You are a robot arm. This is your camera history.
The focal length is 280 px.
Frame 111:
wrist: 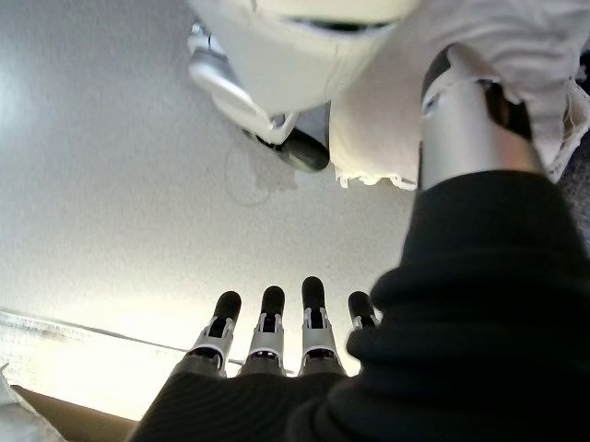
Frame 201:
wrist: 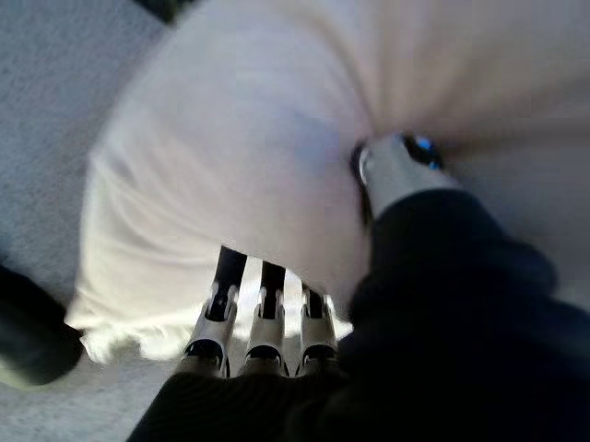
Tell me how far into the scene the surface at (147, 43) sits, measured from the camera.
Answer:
14.8 in
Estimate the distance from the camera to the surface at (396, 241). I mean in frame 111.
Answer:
24.5 in
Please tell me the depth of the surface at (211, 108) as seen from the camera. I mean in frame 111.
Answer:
21.0 in
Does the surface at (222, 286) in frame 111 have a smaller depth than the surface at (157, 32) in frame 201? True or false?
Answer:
false
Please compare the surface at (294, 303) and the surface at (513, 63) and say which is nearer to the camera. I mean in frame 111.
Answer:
the surface at (513, 63)
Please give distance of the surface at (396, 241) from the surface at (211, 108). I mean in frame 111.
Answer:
18.4 in
